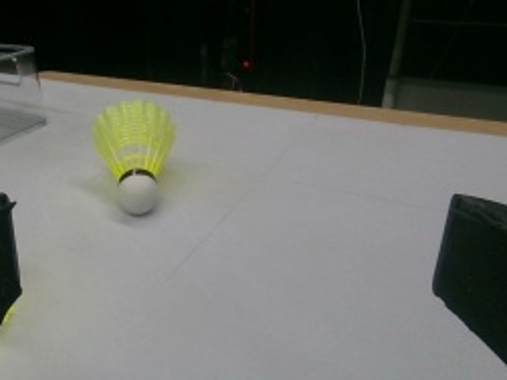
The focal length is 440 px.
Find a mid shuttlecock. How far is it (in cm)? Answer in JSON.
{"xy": [136, 154], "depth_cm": 30.2}
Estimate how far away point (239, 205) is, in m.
0.303
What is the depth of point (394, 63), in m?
1.452
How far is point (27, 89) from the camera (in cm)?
42.5
